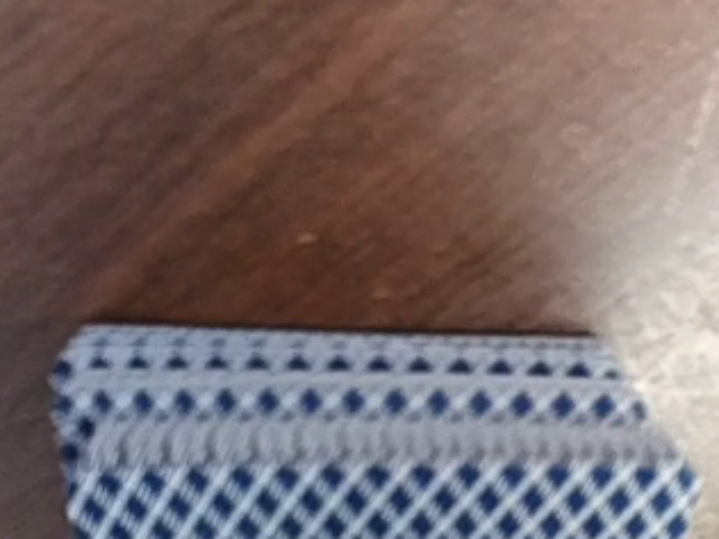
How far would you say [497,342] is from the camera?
84mm

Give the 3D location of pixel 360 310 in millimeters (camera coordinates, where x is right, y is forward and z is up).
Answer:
(0, 84, -4)

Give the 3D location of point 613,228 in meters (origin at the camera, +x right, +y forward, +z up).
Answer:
(0.028, 0.081, 0.004)

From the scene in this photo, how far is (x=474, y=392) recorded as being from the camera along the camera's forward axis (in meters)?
0.077

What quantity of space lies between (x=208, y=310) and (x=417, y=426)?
27mm

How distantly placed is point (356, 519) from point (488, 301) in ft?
0.092

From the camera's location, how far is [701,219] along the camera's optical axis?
0.081 m

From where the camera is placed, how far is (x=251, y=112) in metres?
0.077

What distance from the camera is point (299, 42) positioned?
0.074 m

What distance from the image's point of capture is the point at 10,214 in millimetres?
80

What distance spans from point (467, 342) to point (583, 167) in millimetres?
23

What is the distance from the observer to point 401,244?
3.21 inches

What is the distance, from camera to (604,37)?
0.074 meters

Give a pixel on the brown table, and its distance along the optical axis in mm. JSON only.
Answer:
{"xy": [180, 32], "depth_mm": 74}
